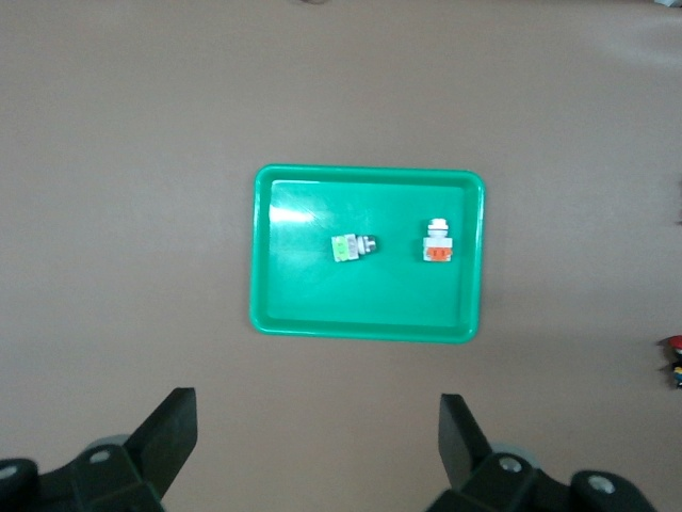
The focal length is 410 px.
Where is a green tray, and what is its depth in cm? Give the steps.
Pixel: (368, 320)
Endpoints: (252, 248), (482, 258)
Span in pixels = √((482 - 252)² + (258 - 248)²) = 230 px
Real span ≈ 34.0 cm
Distance = focal length × real span / span in pixels = 410 × 34.0 / 230 = 60.6 cm
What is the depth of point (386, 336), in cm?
61.6
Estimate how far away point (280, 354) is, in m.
0.643
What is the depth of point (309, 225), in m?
0.633
